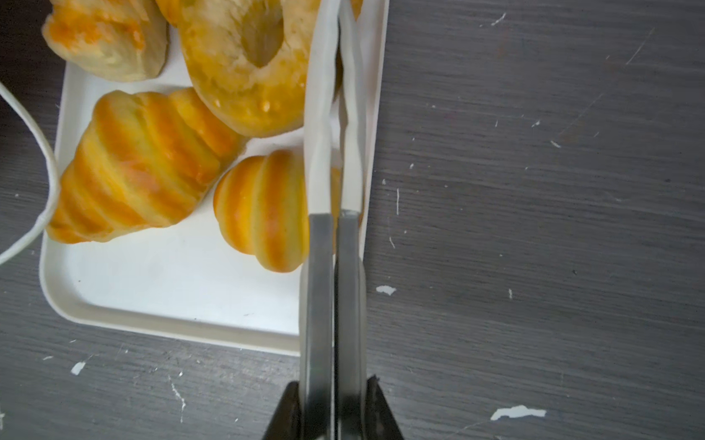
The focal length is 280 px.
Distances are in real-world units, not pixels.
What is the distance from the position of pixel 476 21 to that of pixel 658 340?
8.97 inches

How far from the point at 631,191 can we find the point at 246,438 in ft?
0.983

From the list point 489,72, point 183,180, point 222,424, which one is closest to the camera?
point 183,180

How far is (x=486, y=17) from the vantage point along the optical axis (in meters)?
0.210

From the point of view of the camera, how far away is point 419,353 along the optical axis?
0.188 metres

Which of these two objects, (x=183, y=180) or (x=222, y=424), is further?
(x=222, y=424)

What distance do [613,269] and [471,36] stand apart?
0.173m

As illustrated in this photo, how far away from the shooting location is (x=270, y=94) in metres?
0.122

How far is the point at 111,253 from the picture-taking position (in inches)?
7.50

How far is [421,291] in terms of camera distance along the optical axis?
19.2 centimetres

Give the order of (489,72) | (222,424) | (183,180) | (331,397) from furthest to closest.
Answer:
(489,72) > (222,424) > (183,180) > (331,397)

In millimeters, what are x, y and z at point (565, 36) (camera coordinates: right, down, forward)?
(142, -116, 209)

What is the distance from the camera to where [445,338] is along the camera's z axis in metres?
0.189

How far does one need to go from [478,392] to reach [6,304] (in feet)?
1.137

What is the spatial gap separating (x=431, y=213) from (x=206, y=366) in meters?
0.185

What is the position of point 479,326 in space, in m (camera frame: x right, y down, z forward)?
(0.083, 0.067, 0.190)

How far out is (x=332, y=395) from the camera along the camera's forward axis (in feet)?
0.234

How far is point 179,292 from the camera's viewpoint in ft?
0.617

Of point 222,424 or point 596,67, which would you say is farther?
point 596,67

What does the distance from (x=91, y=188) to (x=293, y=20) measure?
143 mm

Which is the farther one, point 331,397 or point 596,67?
point 596,67

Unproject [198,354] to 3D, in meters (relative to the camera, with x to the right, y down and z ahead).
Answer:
(-0.109, 0.089, 0.187)

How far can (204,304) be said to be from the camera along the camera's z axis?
7.38 inches
